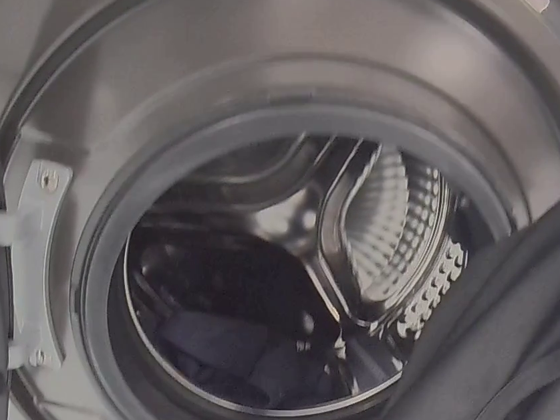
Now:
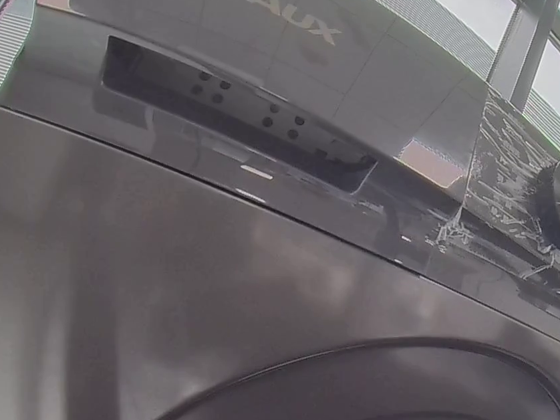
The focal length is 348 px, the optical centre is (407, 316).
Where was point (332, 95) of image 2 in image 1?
out of view
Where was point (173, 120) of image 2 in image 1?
out of view
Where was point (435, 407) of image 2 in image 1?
[417, 70]
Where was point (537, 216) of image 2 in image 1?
out of view
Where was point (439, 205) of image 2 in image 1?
out of view
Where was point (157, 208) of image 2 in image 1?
out of view
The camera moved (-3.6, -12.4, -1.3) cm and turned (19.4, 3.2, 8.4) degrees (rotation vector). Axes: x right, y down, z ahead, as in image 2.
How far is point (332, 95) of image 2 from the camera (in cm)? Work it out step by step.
In image 1: out of view, so can't triangulate
Depth ~ 12.4 cm
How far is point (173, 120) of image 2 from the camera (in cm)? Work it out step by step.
In image 1: out of view, so can't triangulate
Depth ~ 10.5 cm
